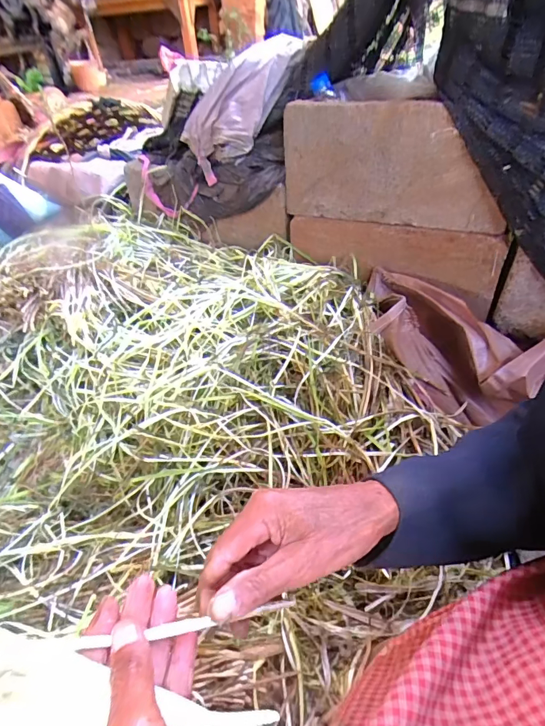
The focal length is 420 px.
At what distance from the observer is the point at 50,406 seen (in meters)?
0.701

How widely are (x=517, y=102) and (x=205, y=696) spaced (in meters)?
0.822

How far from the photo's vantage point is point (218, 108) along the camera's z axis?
790 millimetres

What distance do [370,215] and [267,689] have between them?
0.713 metres

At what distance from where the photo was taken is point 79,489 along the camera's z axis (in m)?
0.650

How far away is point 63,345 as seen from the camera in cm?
71.2

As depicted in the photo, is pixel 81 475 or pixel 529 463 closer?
pixel 529 463

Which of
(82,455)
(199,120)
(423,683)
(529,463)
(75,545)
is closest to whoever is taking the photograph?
(423,683)

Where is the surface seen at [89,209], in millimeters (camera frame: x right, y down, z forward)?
(-433, -363, 997)

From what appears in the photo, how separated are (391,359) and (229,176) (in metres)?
0.475

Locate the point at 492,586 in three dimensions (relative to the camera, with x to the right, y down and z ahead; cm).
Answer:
(17.0, 17.2, 32.5)

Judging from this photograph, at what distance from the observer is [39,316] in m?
0.717

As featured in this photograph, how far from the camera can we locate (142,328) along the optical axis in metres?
0.706

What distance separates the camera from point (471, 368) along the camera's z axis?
30.06 inches

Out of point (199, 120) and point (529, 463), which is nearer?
point (529, 463)

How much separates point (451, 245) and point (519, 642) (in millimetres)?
594

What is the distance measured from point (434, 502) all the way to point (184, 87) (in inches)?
34.33

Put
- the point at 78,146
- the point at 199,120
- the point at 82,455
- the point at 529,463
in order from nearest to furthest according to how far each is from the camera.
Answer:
1. the point at 529,463
2. the point at 82,455
3. the point at 199,120
4. the point at 78,146

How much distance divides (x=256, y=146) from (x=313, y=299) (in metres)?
0.365

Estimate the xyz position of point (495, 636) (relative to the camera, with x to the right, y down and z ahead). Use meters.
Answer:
(0.167, 0.205, 0.315)

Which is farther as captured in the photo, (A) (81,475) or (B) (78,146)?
(B) (78,146)

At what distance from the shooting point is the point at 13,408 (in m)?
0.691

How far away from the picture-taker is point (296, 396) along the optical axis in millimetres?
614
